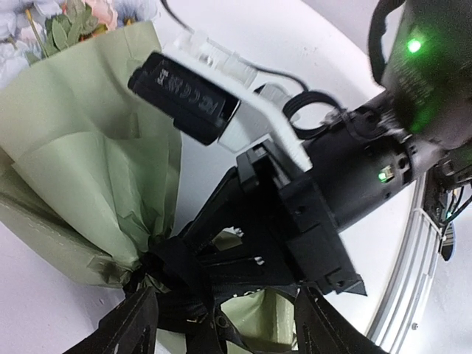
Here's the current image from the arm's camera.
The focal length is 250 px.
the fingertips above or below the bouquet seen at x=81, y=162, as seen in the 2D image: below
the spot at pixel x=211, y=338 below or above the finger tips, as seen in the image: below
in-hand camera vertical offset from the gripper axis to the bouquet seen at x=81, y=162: 3 centimetres up
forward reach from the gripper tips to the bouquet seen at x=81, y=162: 7 centimetres
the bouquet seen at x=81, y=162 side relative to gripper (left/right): left
